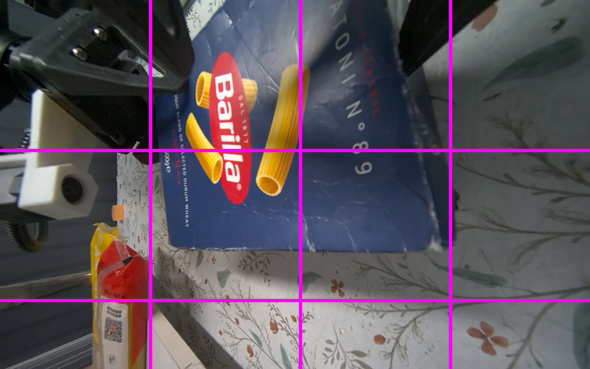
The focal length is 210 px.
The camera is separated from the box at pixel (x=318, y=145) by 88 millimetres.
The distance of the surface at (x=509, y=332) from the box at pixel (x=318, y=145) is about 124 millimetres.
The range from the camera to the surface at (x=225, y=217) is 129 millimetres.
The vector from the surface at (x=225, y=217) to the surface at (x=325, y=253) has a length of 82 millimetres.
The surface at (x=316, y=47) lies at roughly 87 millimetres from the camera.
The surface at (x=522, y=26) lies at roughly 95 millimetres from the camera.
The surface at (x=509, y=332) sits 99 millimetres from the camera.
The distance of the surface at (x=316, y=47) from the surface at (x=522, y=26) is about 97 millimetres.
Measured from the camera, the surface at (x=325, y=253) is 164 millimetres away.
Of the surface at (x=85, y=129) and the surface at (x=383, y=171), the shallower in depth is the surface at (x=383, y=171).
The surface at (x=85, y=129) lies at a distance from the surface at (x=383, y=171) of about 250 millimetres.
